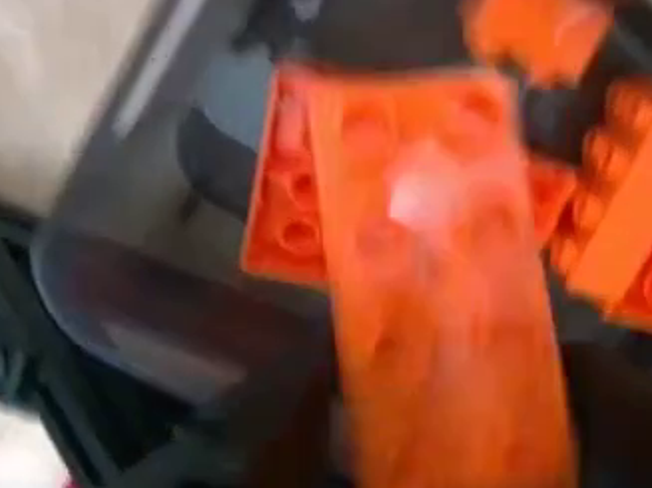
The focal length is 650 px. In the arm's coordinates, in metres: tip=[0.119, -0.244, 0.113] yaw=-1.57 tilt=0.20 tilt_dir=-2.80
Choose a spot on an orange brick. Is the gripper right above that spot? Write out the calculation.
Orange brick: at (447, 305)
Going straight down, the gripper lands at: (439, 375)
Error right in the picture ≈ 0.000 m
Error up in the picture ≈ 0.018 m
Picture right, in the arm's axes = (cos(yaw), sin(yaw)) = (cos(-1.57), sin(-1.57)) = (0.001, -1.000)
Picture up, in the arm's axes = (-sin(yaw), cos(yaw)) = (1.000, 0.001)
Move = error right · picture right + error up · picture up = 0.000 · (0.001, -1.000) + 0.018 · (1.000, 0.001) = (0.018, 0.000) m
Goal = tip + move = (0.119, -0.244) + (0.018, 0.000) = (0.137, -0.244) m
Length of the move = √(0.018² + 0.000²) = 0.018 m
Lined up (within 0.02 m)? 0.018 < 0.02, so yes
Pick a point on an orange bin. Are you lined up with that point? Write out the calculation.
Orange bin: at (136, 277)
Going straight down, the gripper lands at: (439, 375)
Error right in the picture ≈ -0.066 m
Error up in the picture ≈ -0.010 m, after correcting for the viewing angle (in raw pixels, the point is above the landing spot)
Picture right, in the arm's axes = (cos(yaw), sin(yaw)) = (cos(-1.57), sin(-1.57)) = (0.001, -1.000)
Picture up, in the arm's axes = (-sin(yaw), cos(yaw)) = (1.000, 0.001)
Move = error right · picture right + error up · picture up = -0.066 · (0.001, -1.000) + (-0.010) · (1.000, 0.001) = (-0.010, 0.066) m
Goal = tip + move = (0.119, -0.244) + (-0.010, 0.066) = (0.109, -0.178) m
Length of the move = √((-0.010)² + 0.066²) = 0.067 m
Lined up (within 0.02 m)? 0.067 ≥ 0.02, so no
